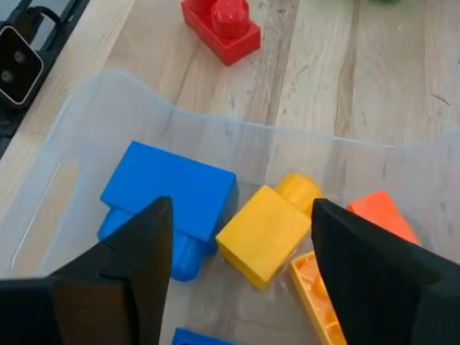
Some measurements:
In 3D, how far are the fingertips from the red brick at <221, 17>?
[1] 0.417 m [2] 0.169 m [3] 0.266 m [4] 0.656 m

2

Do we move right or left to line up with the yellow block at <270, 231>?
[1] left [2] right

2

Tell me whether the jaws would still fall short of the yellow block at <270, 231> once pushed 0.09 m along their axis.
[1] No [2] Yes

1

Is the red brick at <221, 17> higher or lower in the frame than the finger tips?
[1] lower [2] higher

2

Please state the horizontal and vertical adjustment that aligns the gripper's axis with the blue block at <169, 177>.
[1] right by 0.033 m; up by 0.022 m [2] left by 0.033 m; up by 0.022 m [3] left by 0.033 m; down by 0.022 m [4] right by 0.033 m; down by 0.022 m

3

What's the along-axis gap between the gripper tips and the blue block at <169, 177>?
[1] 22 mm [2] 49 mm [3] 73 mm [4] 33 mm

3

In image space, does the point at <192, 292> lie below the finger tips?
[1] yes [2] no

1

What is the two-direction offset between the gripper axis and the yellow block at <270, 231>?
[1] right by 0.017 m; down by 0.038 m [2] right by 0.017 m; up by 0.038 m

1

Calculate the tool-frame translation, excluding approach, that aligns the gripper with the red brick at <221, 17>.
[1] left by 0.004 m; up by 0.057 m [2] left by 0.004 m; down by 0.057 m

1

